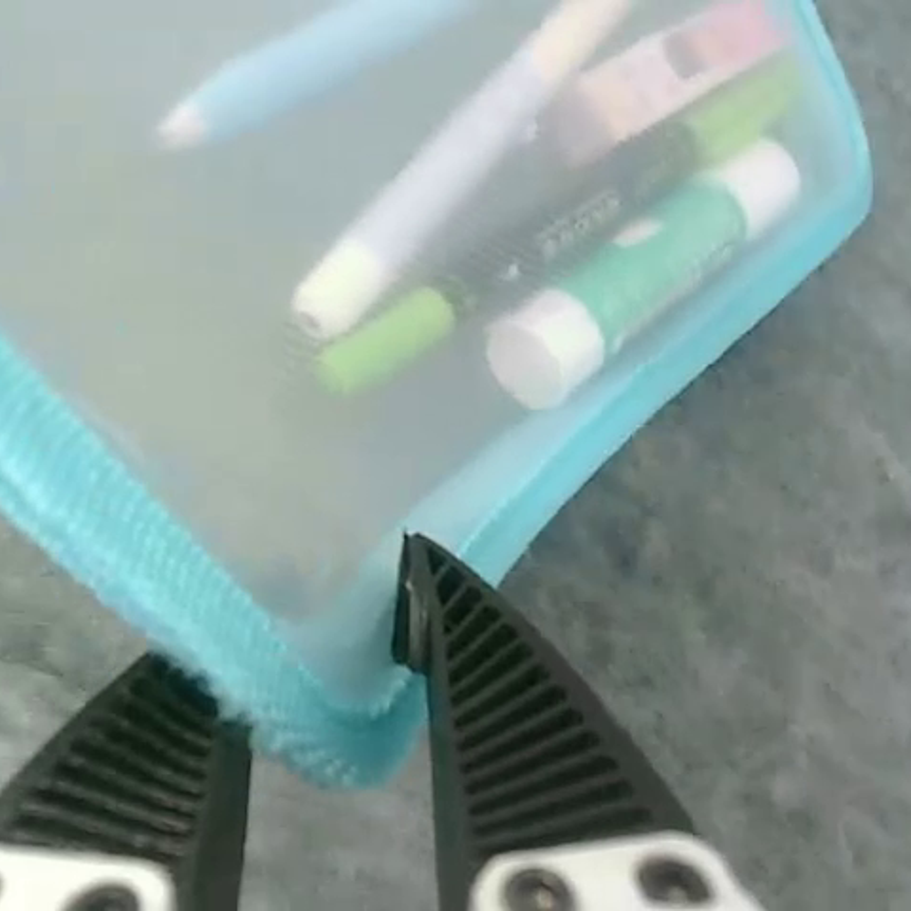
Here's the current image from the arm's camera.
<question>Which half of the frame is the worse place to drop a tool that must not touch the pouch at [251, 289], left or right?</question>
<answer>Left.</answer>
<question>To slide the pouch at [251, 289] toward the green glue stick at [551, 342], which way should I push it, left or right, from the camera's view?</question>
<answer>Right.</answer>
